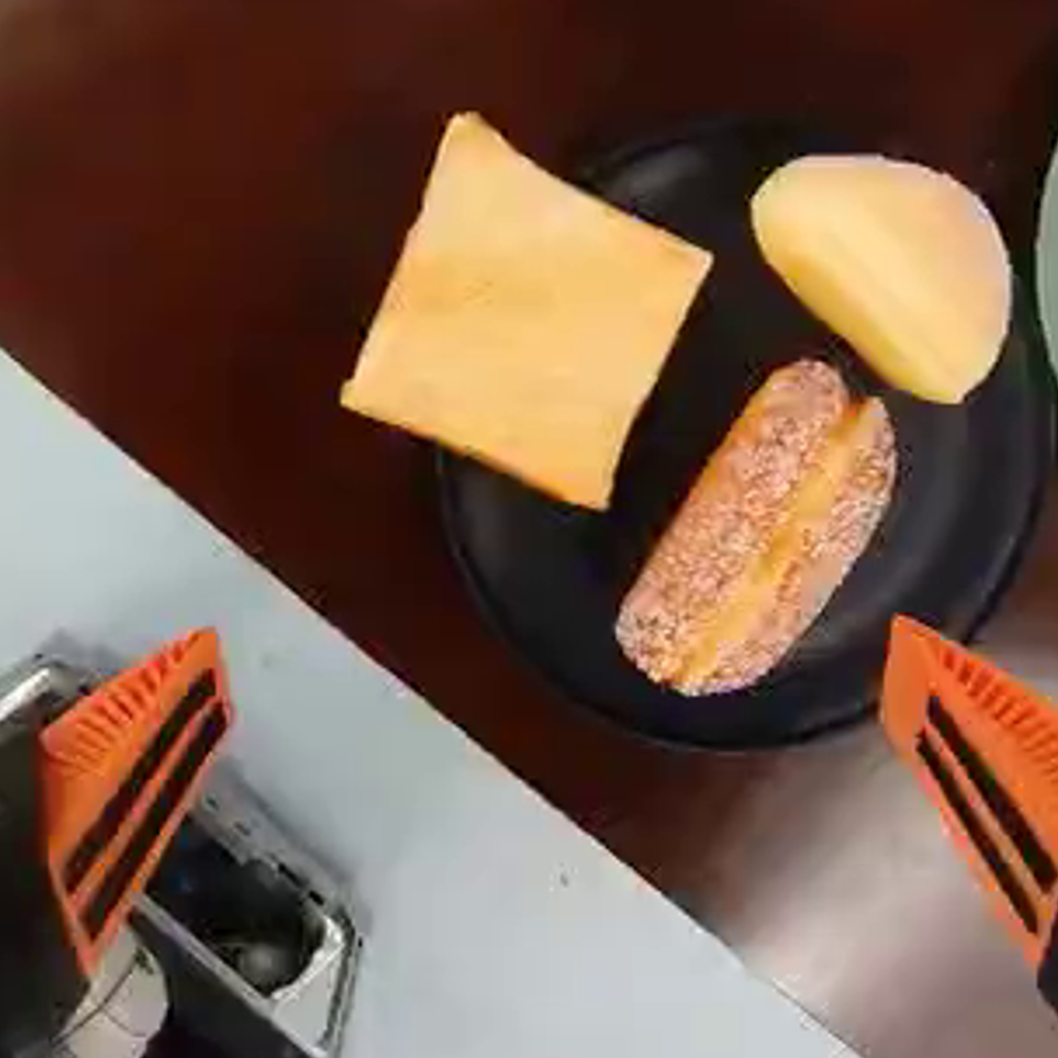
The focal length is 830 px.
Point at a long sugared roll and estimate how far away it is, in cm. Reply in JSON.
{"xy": [760, 530], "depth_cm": 29.6}
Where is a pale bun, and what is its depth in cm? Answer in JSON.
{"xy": [892, 273], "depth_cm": 29.3}
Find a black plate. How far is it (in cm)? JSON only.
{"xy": [541, 603], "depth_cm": 34.1}
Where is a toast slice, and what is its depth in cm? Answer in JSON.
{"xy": [527, 318], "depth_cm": 30.6}
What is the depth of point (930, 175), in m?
0.29
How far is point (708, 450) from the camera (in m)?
0.34
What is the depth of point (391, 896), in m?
1.10
